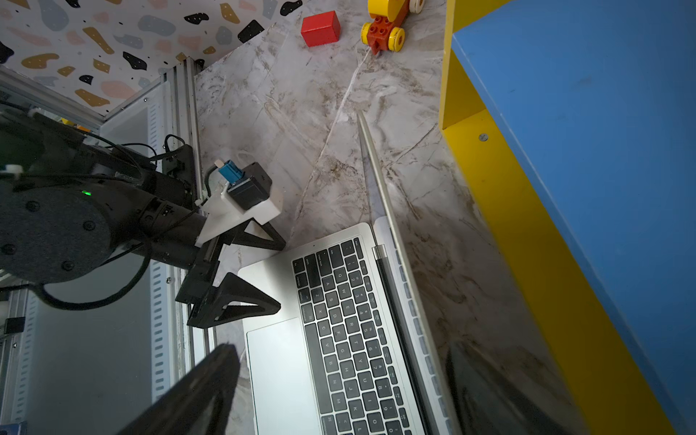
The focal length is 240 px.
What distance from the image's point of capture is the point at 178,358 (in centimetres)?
37.4

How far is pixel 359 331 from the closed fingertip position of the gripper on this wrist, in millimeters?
216

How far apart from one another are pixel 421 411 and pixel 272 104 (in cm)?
46.3

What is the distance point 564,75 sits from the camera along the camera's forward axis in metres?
0.155

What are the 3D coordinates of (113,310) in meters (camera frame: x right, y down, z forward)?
(-0.423, 0.162, 0.448)

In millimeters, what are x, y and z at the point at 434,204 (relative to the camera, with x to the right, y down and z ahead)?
(114, -13, 305)

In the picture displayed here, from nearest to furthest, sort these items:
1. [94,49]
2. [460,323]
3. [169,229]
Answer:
[169,229], [460,323], [94,49]

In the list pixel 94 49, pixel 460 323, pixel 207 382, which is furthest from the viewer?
pixel 94 49

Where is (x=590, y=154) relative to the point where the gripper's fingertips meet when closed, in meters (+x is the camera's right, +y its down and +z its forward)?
(0.144, -0.084, 0.047)

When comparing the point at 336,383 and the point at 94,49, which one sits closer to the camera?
the point at 336,383

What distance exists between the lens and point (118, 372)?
0.412 m

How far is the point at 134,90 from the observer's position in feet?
1.881

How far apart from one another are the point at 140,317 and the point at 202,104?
0.388 metres

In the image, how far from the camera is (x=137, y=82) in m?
0.558

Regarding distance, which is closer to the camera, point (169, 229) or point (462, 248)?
point (169, 229)

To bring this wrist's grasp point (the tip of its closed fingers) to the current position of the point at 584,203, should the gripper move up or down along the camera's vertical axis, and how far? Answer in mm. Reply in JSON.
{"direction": "up", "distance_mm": 57}

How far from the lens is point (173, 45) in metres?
0.514

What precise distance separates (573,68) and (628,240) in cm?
10.3

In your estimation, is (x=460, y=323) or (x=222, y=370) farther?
(x=460, y=323)

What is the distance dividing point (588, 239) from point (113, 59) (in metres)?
0.786

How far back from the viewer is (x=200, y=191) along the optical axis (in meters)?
0.440

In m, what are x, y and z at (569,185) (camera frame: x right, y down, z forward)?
(0.133, -0.017, 0.143)

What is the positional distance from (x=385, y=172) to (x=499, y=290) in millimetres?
186

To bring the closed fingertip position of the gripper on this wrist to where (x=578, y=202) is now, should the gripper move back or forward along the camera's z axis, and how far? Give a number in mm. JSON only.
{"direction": "forward", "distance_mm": 45}

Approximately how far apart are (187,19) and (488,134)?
0.585 m

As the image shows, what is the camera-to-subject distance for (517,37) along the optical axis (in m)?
0.170

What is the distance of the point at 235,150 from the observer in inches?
17.15
